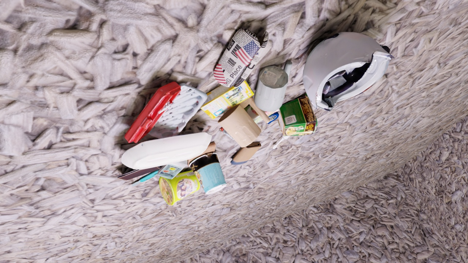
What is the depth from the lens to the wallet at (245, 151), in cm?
131.2
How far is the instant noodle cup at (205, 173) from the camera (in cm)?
118.0
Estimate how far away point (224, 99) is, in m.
0.897
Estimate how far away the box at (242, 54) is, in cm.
78.7
